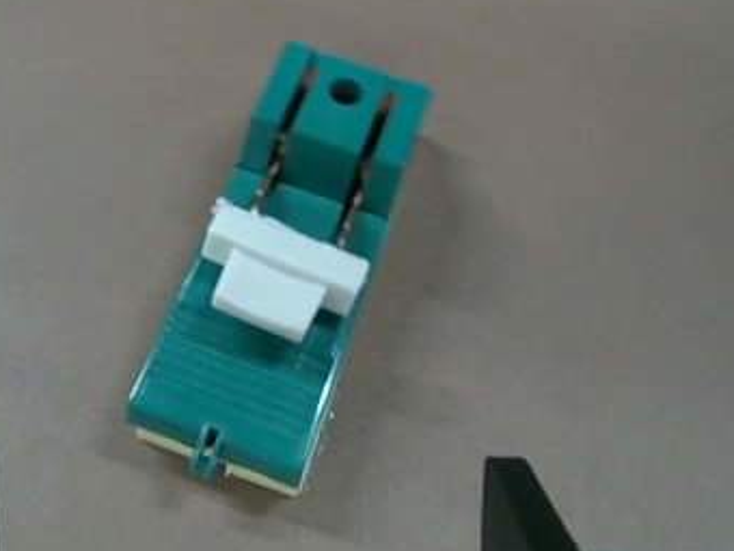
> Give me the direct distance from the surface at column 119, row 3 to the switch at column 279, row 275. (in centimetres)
About 14.0 cm.
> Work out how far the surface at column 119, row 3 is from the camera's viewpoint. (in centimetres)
About 27.3 cm.
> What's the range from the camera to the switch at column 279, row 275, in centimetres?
About 19.0 cm.
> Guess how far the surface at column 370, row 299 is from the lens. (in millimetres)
About 241 mm.
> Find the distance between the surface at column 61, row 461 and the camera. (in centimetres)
About 20.8 cm.
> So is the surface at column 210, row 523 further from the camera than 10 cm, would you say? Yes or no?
Yes.
